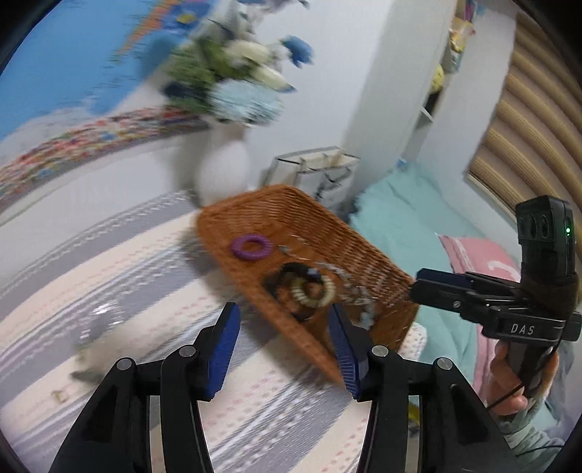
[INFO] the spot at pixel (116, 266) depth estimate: 26 centimetres.
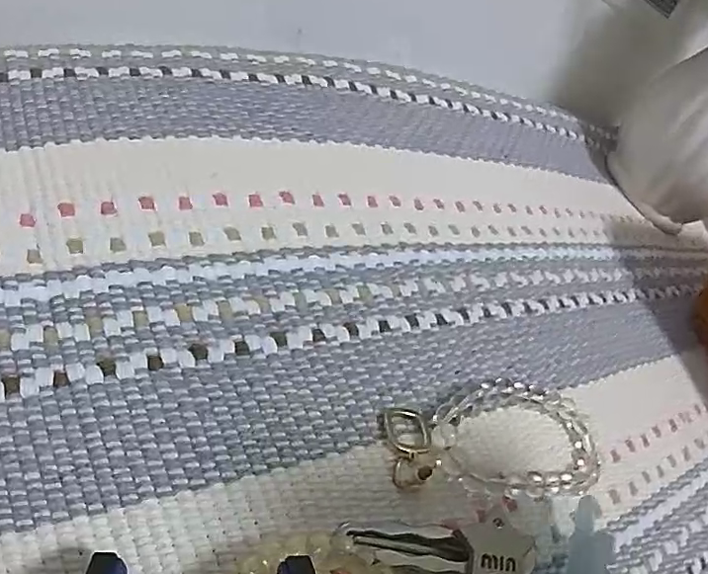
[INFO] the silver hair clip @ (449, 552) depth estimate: 15 centimetres.
